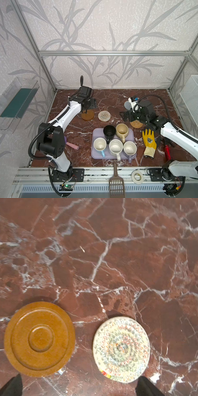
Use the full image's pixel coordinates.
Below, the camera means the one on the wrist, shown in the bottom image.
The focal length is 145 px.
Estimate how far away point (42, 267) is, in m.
0.25
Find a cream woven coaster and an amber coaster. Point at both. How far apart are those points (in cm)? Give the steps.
Cream woven coaster: pixel (120, 349), depth ≈ 25.3 cm
Amber coaster: pixel (39, 339), depth ≈ 23.1 cm
Offset across the image ≈ 13.8 cm
Depth offset = 25.3 − 23.1 = 2.2 cm
Straight-line distance = √(offset across the image² + depth offset²) = √(13.8² + 2.2²) = 14.0 cm
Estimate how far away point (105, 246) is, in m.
0.28
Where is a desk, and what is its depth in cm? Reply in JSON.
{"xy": [96, 241], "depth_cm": 27.3}
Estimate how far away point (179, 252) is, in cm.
30.1
